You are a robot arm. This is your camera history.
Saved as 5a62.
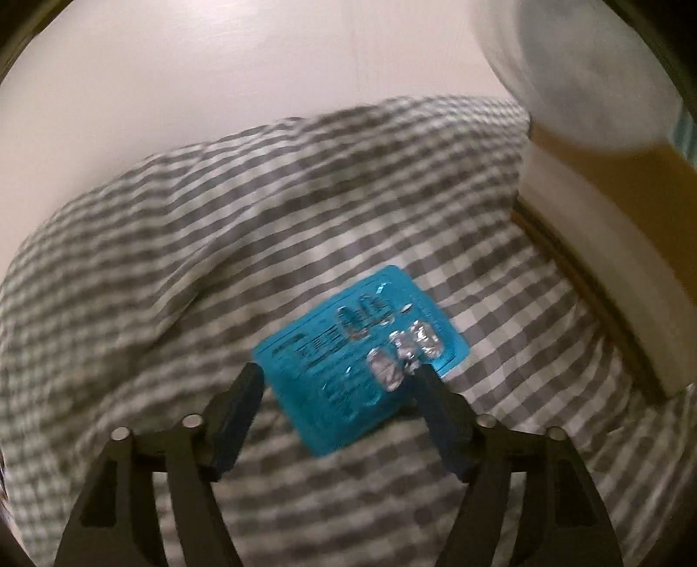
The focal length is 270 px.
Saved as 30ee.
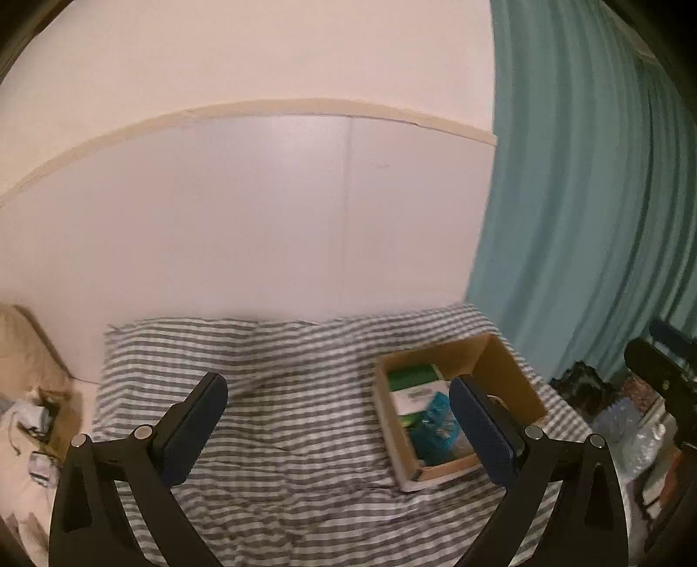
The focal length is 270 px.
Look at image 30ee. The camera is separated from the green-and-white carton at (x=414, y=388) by 35.9 centimeters.
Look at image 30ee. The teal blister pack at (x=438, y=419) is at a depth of 30.5 centimeters.
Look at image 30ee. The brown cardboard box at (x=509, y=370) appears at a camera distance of 36.3 centimeters.
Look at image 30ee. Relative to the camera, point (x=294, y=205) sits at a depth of 44.4 centimeters.
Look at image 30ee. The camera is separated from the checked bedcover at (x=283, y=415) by 41.3 centimeters.
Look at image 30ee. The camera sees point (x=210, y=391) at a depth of 9.3 centimeters.
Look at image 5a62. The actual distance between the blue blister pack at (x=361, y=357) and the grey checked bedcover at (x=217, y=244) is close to 12.1 centimeters.
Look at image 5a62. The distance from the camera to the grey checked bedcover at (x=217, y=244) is 16.7 centimeters.
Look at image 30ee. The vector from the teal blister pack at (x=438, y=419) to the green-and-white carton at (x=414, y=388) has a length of 6.3 centimeters.
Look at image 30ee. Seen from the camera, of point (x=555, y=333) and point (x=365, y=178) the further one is point (x=555, y=333).
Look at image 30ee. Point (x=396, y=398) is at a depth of 34.7 centimeters.
